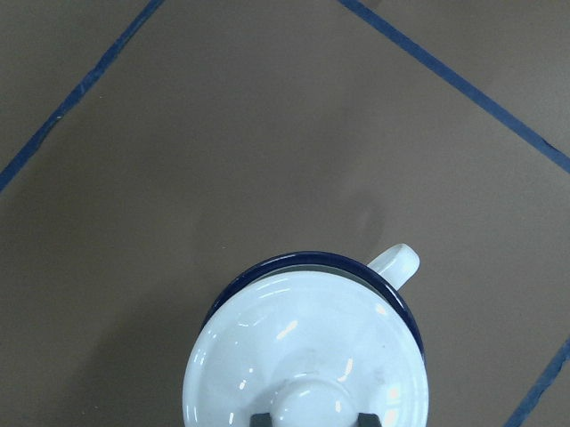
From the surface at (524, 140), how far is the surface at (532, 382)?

About 17.4cm.

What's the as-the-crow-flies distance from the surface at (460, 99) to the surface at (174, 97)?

About 21.4cm.

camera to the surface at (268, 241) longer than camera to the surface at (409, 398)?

Yes.

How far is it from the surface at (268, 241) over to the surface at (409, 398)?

About 16.1cm.

